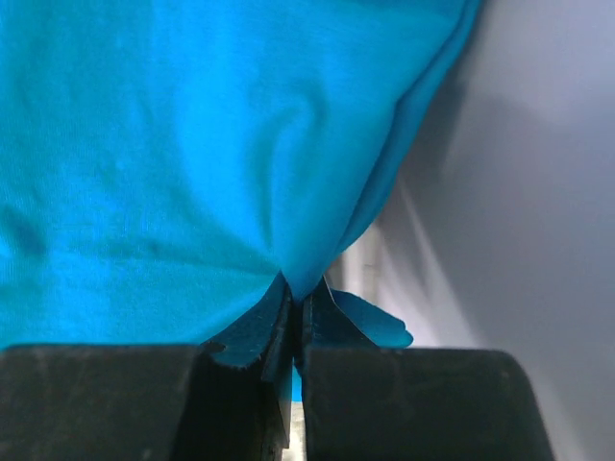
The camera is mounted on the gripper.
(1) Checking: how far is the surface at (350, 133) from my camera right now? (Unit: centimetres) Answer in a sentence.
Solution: The surface at (350, 133) sits 12.1 centimetres from the camera.
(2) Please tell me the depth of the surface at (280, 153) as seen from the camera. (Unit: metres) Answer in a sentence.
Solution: The surface at (280, 153) lies at roughly 0.135 metres from the camera.
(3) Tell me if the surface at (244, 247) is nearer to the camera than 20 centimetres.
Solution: Yes
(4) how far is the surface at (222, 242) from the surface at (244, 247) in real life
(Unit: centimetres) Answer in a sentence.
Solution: The actual distance between the surface at (244, 247) and the surface at (222, 242) is close to 1.1 centimetres.
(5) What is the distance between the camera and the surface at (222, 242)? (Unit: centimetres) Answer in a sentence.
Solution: From the lens, the surface at (222, 242) is about 16.2 centimetres away.
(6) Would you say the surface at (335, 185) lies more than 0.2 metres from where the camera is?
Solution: No
